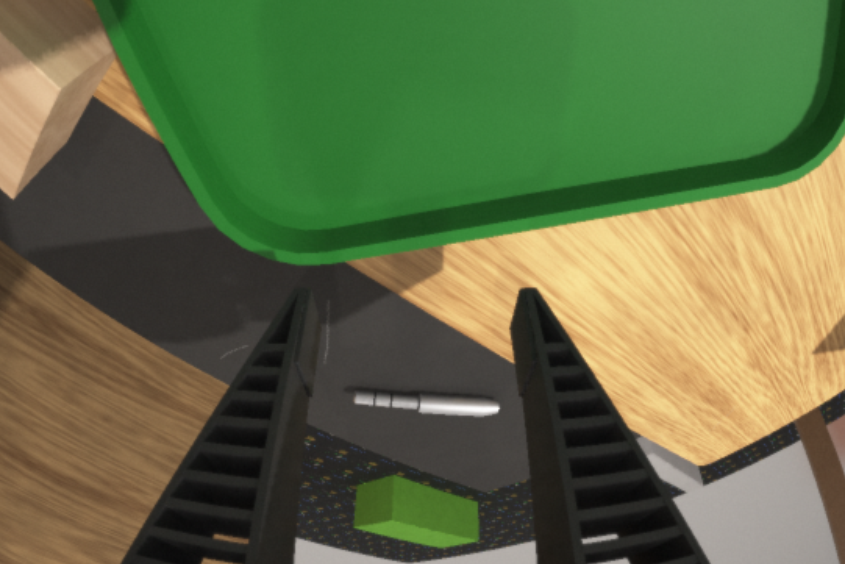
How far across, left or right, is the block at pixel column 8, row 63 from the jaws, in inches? Looks like 4 in left.
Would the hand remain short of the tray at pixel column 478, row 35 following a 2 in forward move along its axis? no
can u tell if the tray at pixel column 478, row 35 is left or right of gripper It's right for the tray at pixel column 478, row 35.
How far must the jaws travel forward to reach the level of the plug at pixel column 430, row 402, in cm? Around 2 cm forward.
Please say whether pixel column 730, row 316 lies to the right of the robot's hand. yes
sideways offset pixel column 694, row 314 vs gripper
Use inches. For pixel column 694, row 314: 5 in right.
